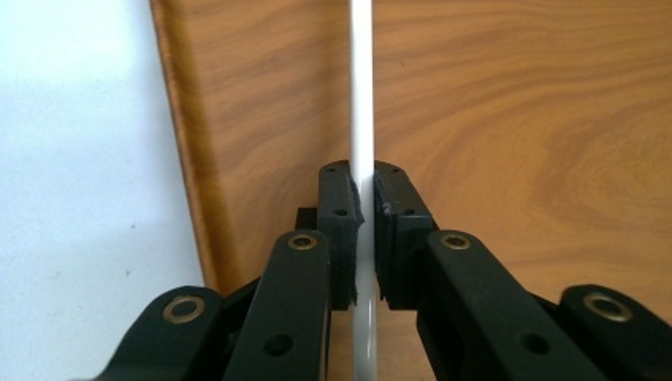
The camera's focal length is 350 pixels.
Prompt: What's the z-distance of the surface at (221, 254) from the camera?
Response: 4.0 in

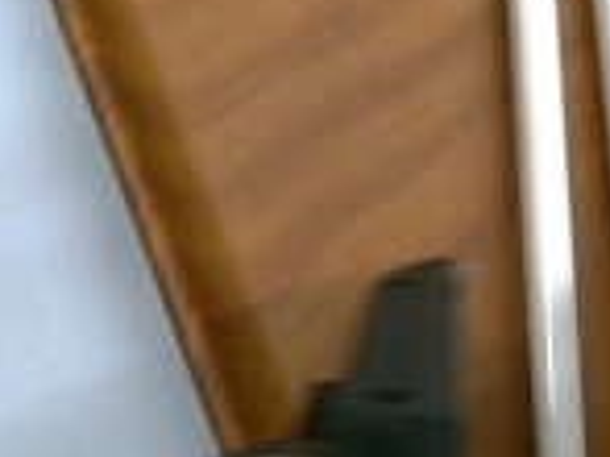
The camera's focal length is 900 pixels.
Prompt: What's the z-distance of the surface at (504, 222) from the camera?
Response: 4.8 in

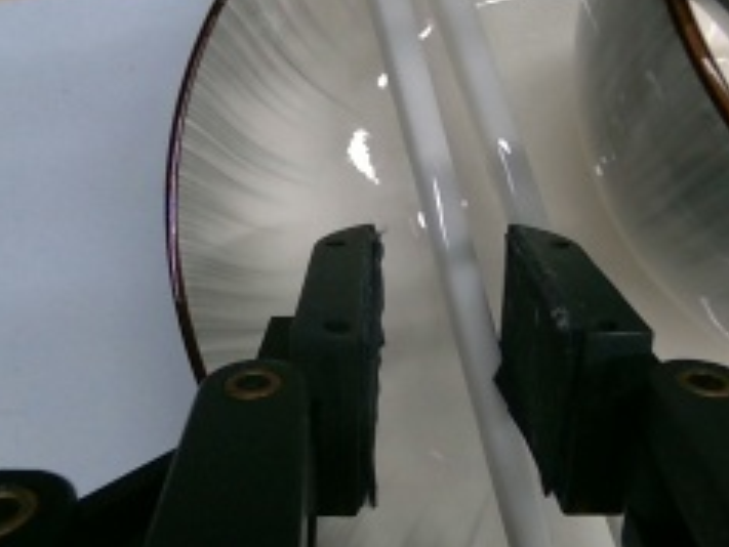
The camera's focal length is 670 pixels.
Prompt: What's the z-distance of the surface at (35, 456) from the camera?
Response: 4.9 in

